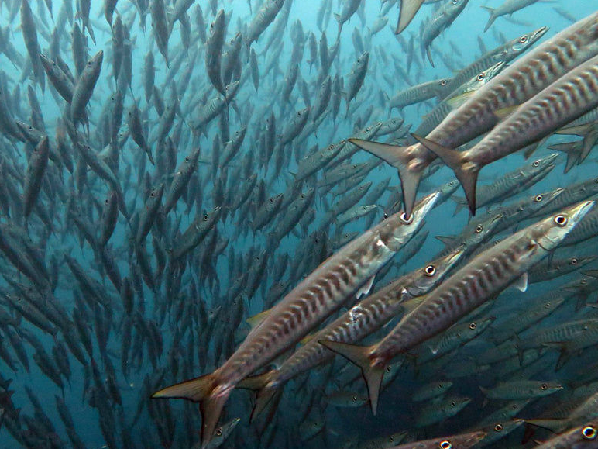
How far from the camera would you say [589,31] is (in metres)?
2.09

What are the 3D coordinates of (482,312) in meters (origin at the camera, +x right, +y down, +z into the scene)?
(2.62, 1.24, 6.01)

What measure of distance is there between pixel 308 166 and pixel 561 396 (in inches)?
232

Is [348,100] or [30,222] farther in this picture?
[30,222]

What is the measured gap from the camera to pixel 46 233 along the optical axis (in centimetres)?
810

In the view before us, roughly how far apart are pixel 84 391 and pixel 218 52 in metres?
6.39

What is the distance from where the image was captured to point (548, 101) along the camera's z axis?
2088mm

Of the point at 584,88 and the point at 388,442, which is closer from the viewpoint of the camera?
the point at 584,88

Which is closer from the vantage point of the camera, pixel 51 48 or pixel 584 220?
pixel 584 220

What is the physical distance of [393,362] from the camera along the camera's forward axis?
21.0ft

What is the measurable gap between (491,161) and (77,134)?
5.21m

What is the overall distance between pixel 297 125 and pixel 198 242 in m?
2.48

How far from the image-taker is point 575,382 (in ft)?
19.6

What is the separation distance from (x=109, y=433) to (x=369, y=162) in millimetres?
5844

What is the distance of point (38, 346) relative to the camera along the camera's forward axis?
6504mm

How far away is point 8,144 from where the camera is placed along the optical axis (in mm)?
8852

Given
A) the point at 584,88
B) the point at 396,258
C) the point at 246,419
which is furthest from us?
the point at 396,258

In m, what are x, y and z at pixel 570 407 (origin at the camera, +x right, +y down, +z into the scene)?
(2.82, 1.90, 4.34)

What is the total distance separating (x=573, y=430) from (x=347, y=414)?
8542 millimetres

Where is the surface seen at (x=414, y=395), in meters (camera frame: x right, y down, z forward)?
(1.79, 2.63, 6.62)

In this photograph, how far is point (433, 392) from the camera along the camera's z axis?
255 inches

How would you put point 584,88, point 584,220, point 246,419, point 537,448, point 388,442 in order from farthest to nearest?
point 246,419 → point 388,442 → point 584,220 → point 537,448 → point 584,88

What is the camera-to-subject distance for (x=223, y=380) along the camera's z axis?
2.45 metres
